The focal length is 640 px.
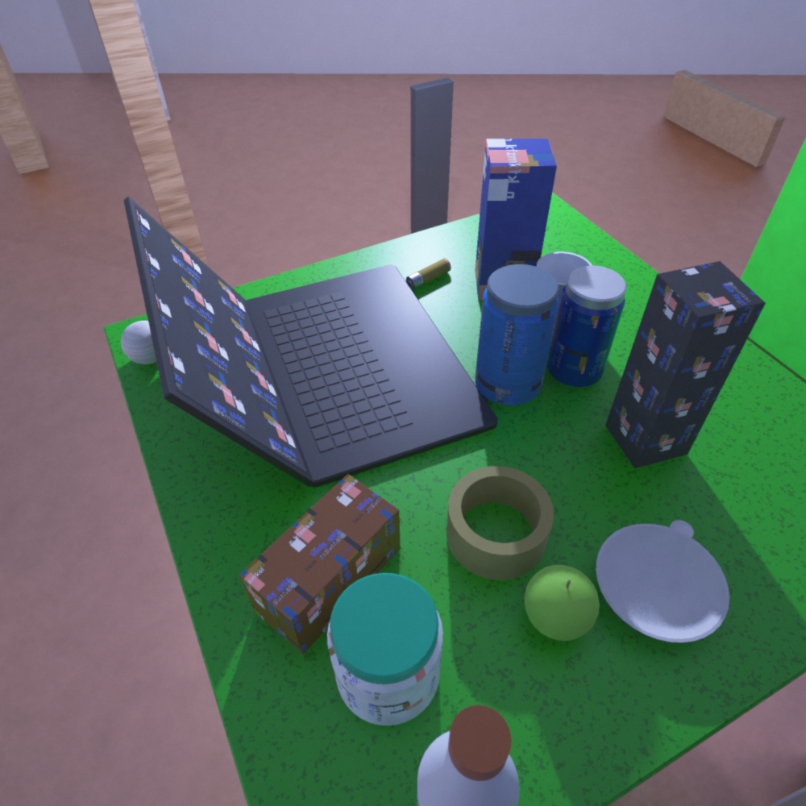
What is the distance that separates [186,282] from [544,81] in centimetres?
319.0

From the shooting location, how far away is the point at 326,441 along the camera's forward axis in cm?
71.5

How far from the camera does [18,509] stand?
1.584m

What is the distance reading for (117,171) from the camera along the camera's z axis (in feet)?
8.993

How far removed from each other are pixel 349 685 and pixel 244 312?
20.65 inches

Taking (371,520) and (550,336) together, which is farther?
(550,336)

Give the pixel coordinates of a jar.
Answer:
[586,325]

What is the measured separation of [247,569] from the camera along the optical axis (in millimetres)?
544

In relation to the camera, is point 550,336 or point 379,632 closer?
point 379,632

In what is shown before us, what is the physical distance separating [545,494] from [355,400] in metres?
0.254

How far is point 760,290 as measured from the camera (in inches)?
74.06

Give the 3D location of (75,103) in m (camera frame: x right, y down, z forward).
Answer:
(-1.651, -1.509, 3.219)

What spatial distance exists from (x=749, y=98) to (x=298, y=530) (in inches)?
139.99

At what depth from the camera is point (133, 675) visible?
1.309 m

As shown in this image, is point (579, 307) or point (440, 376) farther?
point (440, 376)

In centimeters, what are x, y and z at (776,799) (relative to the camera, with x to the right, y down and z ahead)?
(67.2, 71.2, 114.9)

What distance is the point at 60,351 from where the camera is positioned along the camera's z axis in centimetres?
197.5

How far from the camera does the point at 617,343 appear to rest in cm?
83.8
